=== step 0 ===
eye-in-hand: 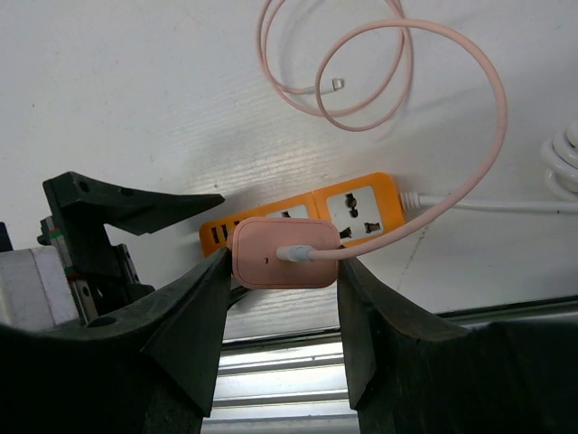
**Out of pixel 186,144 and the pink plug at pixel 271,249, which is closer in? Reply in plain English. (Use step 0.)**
Looking at pixel 186,144 and the pink plug at pixel 271,249, the camera sits closer to the pink plug at pixel 271,249.

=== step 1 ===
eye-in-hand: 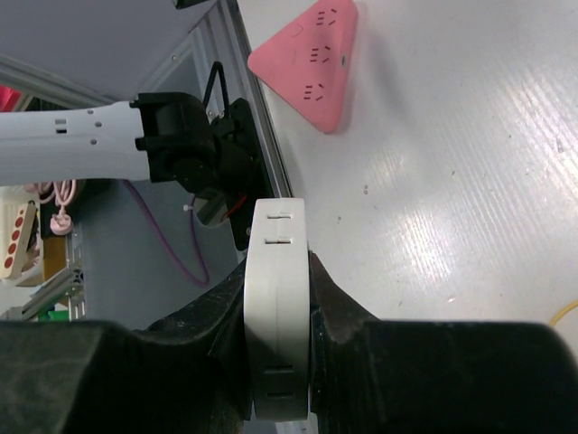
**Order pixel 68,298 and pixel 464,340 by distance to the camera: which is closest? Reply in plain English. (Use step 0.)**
Looking at pixel 68,298 and pixel 464,340, the camera sits closer to pixel 464,340.

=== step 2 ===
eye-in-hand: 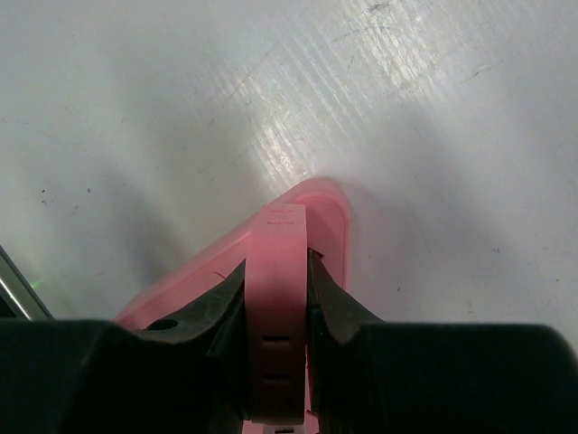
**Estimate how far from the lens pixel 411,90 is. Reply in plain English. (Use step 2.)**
The scene depth at pixel 411,90 is 15.3 centimeters.

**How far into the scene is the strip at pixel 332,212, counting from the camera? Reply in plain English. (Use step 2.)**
The range from the camera to the strip at pixel 332,212 is 15.1 centimeters.

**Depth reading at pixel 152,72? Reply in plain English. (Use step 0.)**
The z-distance from the camera to pixel 152,72 is 32.7 centimeters.

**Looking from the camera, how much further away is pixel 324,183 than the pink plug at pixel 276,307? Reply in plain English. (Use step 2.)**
Subtracting the depth of the pink plug at pixel 276,307 from that of pixel 324,183 gives 7.4 centimeters.

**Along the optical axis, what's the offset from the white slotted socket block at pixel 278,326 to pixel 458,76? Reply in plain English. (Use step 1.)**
Pixel 458,76 is farther from the camera than the white slotted socket block at pixel 278,326 by 23.1 centimeters.

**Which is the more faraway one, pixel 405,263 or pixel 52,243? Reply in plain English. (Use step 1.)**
Between pixel 52,243 and pixel 405,263, the one that lies farther from the camera is pixel 52,243.

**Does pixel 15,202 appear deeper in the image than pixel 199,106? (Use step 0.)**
Yes.

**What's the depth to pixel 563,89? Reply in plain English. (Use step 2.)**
The estimated depth of pixel 563,89 from the camera is 14.0 centimeters.

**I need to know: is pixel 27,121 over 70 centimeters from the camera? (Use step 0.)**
No.

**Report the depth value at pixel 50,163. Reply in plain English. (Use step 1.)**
The camera sees pixel 50,163 at a depth of 30.9 centimeters.

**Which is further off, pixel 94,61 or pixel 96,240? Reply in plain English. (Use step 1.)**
Between pixel 94,61 and pixel 96,240, the more distant from the lens is pixel 96,240.

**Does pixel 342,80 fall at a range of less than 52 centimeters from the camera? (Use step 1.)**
Yes.

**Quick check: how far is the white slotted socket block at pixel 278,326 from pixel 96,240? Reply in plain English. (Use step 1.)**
distance from the white slotted socket block at pixel 278,326 to pixel 96,240 is roughly 71.9 centimeters

